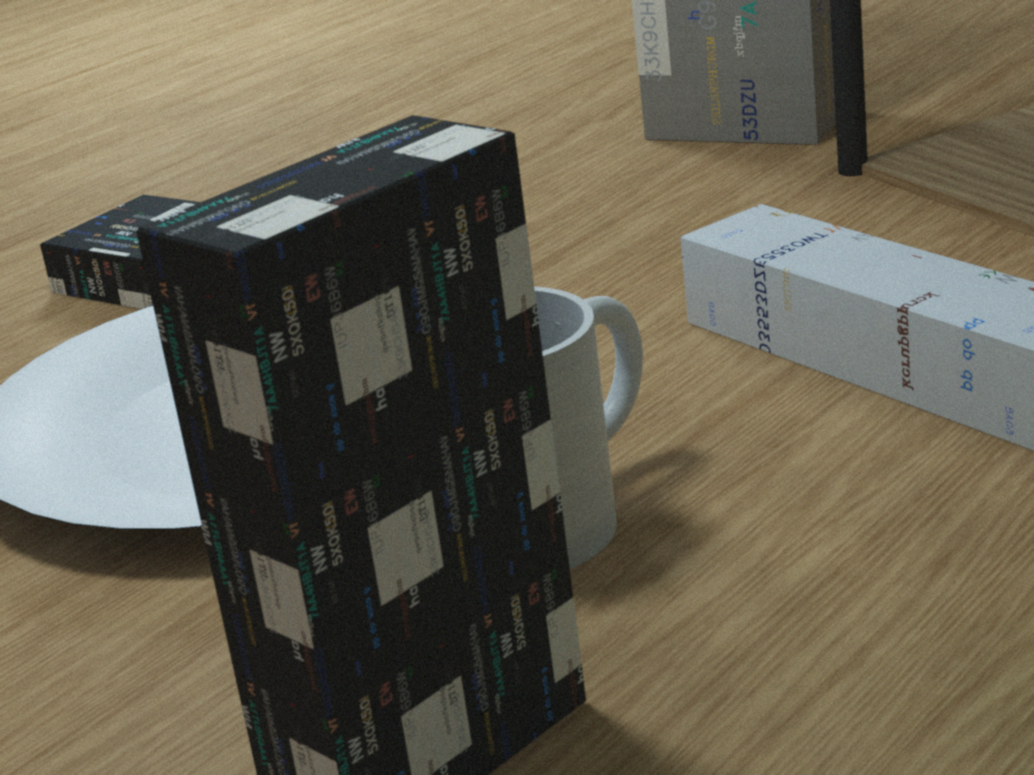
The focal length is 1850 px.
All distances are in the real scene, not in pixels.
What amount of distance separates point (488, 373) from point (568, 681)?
0.106 metres

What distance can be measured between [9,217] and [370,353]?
0.637m

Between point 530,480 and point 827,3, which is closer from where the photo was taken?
point 530,480

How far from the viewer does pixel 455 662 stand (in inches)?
19.60

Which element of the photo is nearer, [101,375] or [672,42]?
[101,375]

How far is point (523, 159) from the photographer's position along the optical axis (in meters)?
1.014

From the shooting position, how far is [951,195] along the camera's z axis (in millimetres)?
870

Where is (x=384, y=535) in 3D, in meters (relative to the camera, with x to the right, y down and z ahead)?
(-0.033, 0.037, 0.467)

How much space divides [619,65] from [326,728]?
0.758 metres

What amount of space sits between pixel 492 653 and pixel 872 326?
251mm

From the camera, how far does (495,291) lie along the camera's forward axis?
1.569 feet

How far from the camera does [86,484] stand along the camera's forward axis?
0.696 meters

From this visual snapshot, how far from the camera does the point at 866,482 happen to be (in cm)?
64.4

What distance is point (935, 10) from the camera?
1.188 meters

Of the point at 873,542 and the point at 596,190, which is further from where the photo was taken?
the point at 596,190

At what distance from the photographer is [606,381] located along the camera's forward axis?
2.442 ft

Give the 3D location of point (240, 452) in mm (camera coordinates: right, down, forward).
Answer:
(-66, 16, 444)

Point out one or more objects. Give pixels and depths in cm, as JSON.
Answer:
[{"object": "box", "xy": [375, 452], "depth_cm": 45.8}]
